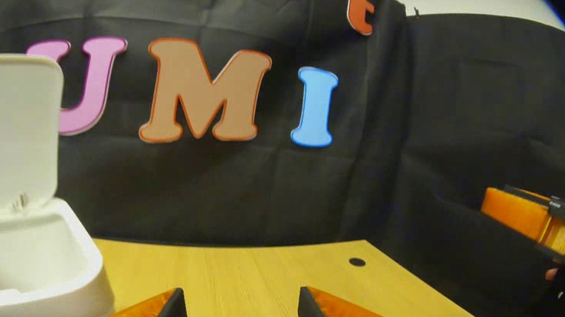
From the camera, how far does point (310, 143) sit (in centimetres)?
74.7

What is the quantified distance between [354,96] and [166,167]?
0.63 meters

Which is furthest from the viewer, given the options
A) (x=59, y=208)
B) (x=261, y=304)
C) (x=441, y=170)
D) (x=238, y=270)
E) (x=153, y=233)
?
(x=441, y=170)

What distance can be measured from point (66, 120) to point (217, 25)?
48.8 centimetres

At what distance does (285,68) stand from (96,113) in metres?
0.53

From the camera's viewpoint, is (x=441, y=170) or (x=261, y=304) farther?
(x=441, y=170)

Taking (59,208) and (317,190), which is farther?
(317,190)

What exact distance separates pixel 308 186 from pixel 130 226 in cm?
56.8

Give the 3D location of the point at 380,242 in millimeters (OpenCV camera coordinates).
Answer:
(396, 360, 851)

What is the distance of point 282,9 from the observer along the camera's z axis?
61.5 cm

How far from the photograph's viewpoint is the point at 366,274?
1.897 ft

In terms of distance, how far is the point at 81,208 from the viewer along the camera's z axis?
1.630 ft

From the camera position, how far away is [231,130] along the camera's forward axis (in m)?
0.64

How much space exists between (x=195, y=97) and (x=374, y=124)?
611 mm

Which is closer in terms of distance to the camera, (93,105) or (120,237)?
(93,105)

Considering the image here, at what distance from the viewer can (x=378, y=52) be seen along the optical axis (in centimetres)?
74.2

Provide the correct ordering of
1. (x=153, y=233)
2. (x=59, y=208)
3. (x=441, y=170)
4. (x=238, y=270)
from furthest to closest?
(x=441, y=170) → (x=153, y=233) → (x=238, y=270) → (x=59, y=208)

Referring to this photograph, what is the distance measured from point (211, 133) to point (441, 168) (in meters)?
0.78

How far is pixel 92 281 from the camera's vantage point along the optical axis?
0.334ft

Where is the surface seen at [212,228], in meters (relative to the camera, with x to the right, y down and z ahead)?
(-0.207, 0.240, 0.685)

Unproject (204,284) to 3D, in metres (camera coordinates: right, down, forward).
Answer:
(-0.158, 0.307, 0.441)

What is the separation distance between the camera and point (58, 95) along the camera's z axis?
173mm

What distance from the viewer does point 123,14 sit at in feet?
1.43
